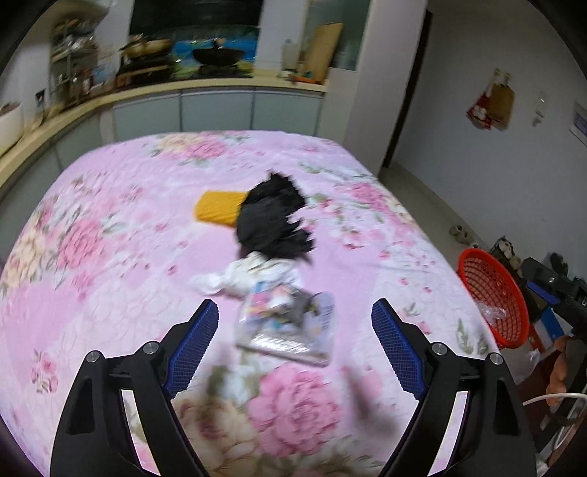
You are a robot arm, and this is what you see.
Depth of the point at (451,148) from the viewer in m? 1.601 m
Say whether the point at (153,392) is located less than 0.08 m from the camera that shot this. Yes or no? Yes
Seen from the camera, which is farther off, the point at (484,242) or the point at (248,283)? The point at (484,242)
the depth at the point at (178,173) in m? 0.303 m
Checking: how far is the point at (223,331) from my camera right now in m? 0.160 m
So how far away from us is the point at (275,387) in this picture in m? 0.135 m
